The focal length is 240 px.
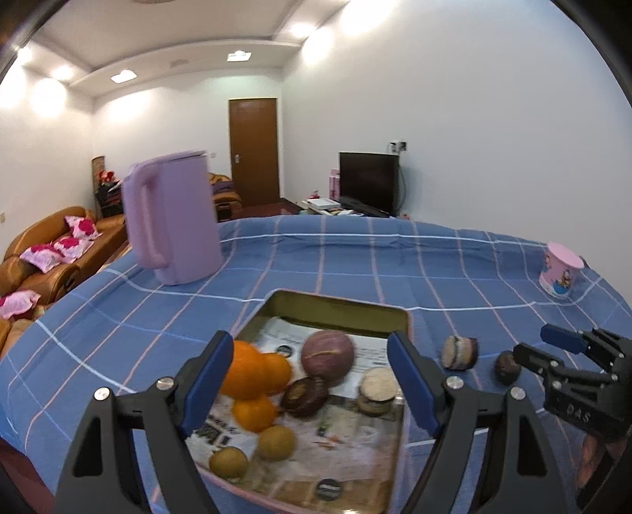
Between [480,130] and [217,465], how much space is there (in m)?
1.522

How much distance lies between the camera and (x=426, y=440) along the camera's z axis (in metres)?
0.138

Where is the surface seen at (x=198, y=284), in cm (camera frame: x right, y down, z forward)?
(-17.9, 2.3, 36.3)

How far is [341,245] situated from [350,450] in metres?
0.338

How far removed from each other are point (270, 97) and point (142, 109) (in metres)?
2.318

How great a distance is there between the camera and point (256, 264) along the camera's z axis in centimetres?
42.0

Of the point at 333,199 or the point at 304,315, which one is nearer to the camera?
the point at 304,315

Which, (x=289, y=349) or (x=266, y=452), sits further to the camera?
(x=289, y=349)

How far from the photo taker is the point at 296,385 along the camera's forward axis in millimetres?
176

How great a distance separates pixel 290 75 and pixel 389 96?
2607 mm

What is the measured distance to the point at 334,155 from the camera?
7.927 feet

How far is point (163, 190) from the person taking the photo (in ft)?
0.975

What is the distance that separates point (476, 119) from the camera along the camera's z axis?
0.877m

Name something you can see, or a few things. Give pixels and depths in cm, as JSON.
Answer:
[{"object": "lilac kettle", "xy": [174, 225], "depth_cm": 32.8}]

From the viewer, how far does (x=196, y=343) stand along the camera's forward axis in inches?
9.42

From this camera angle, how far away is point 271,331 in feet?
0.847

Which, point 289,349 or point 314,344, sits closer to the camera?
point 314,344

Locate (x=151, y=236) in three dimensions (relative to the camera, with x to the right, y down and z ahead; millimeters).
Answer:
(-251, -54, 323)
